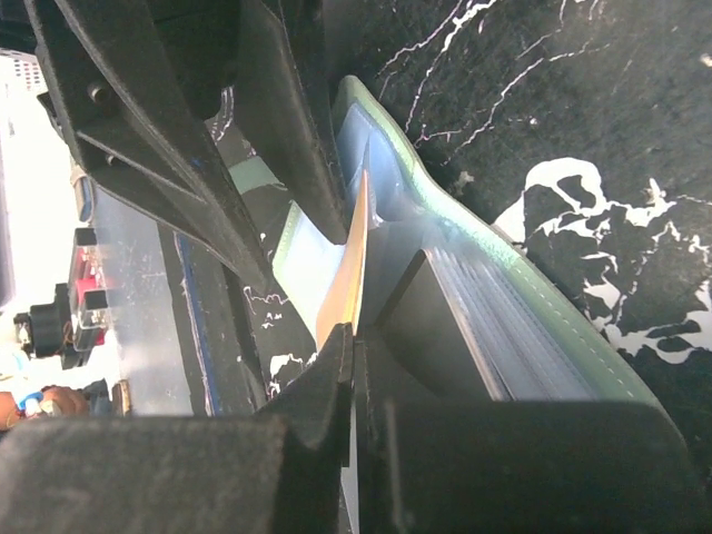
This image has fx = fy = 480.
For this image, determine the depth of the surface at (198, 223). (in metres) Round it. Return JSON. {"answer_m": 0.17}
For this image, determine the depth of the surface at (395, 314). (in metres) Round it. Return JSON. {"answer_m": 0.16}
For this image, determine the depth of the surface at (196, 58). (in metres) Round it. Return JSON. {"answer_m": 0.17}
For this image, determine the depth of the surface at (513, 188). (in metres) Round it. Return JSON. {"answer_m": 0.13}
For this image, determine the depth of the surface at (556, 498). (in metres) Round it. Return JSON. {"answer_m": 0.03}
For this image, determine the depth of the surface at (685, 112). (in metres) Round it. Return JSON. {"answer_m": 0.09}
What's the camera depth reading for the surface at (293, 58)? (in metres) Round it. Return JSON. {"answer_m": 0.15}
